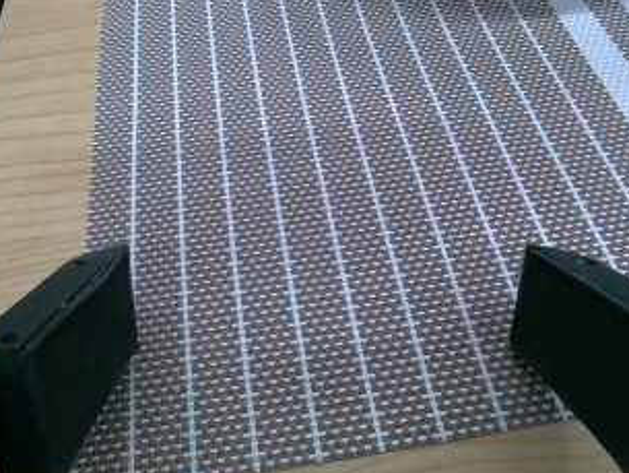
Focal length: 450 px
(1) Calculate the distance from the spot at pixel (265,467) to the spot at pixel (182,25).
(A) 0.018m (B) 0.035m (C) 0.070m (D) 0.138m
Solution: D
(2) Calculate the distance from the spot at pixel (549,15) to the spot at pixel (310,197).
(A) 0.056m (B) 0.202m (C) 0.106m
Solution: C
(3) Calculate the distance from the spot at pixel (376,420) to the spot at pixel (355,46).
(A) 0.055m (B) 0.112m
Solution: B
